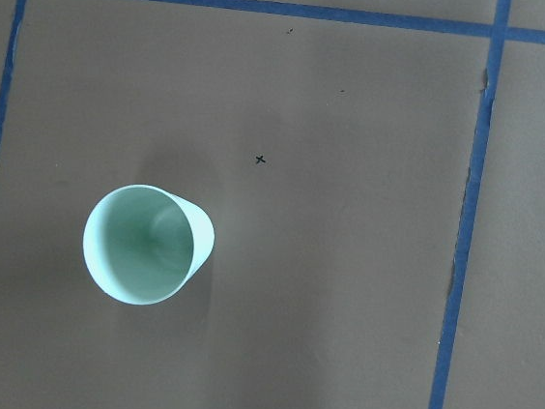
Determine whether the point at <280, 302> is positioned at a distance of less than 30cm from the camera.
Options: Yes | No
No
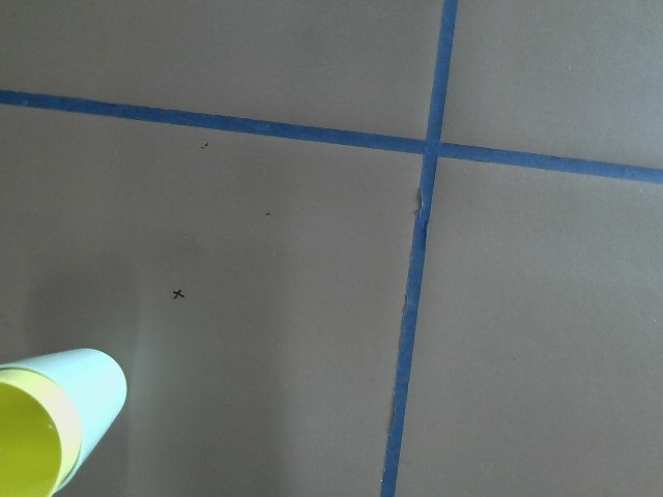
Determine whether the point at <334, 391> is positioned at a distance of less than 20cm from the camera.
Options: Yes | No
No
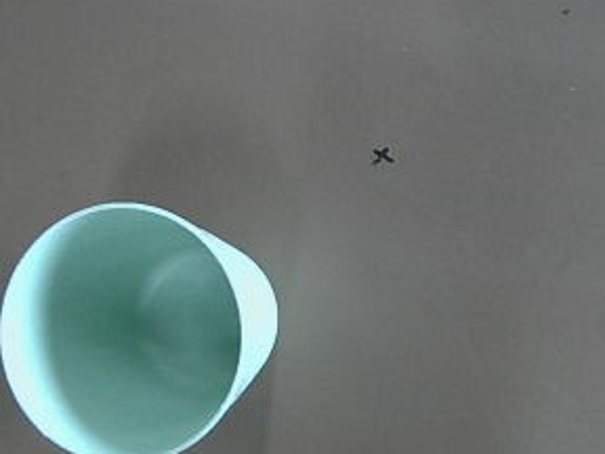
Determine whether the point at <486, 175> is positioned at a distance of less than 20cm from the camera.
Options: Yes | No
No
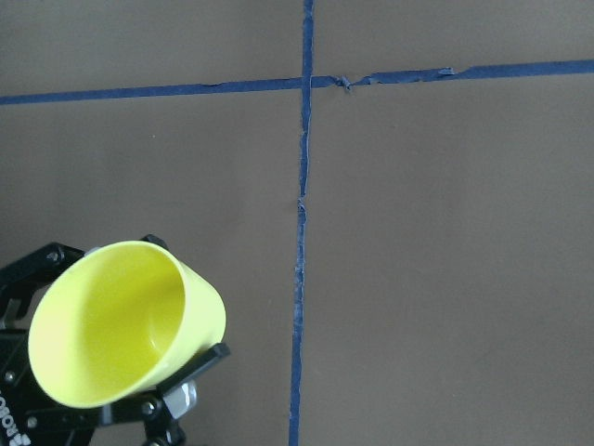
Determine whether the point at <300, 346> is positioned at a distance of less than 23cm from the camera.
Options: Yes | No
No
